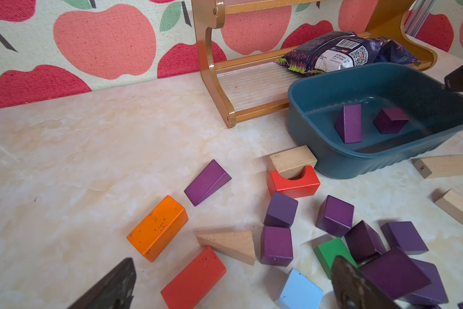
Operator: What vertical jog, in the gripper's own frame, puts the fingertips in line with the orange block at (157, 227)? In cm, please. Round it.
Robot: 7 centimeters down
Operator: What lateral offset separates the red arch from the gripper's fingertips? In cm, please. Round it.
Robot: 8 centimeters right
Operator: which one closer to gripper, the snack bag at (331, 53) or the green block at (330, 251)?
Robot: The green block
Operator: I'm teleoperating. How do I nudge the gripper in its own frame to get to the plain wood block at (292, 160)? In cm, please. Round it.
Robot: 8 centimeters right, 4 centimeters down and 17 centimeters forward
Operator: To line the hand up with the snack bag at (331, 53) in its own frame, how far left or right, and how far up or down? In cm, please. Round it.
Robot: 19 centimeters right and 8 centimeters up
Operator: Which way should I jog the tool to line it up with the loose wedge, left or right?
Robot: Left
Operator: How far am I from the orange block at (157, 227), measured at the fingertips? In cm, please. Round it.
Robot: Around 14 centimeters
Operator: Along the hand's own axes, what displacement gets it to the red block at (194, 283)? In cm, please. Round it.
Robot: 4 centimeters left, 10 centimeters down and 5 centimeters forward
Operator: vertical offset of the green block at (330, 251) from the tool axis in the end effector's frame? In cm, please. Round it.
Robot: 9 centimeters down
